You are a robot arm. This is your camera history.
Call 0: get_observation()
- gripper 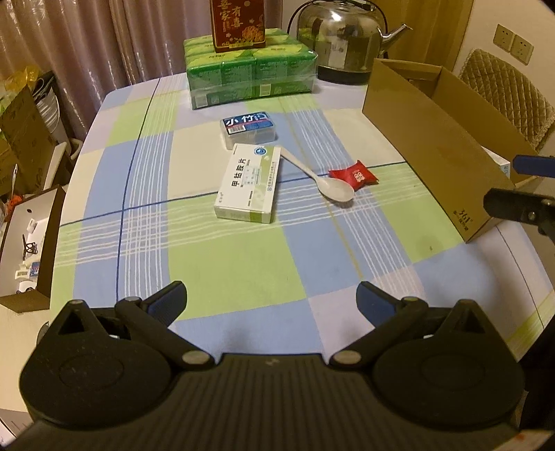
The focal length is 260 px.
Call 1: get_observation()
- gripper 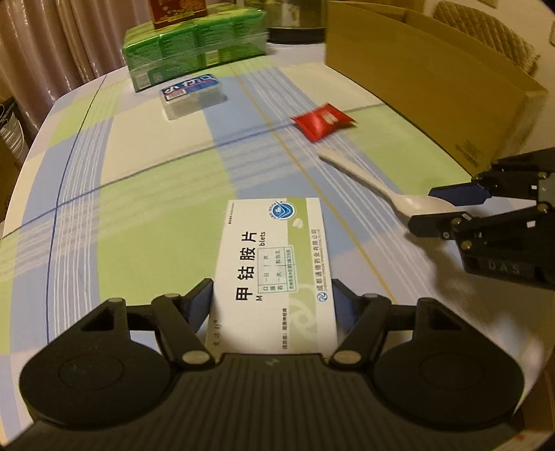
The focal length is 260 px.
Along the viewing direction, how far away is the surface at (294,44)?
446mm

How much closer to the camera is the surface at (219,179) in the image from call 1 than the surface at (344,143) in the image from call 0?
201mm

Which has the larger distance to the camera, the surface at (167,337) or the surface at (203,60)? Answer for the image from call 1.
the surface at (203,60)

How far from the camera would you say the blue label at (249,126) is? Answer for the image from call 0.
377mm

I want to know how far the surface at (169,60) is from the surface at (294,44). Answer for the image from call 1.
263mm

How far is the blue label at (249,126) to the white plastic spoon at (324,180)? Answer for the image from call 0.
144mm

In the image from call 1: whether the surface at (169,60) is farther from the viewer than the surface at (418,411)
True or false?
true

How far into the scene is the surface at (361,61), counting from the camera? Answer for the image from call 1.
309mm

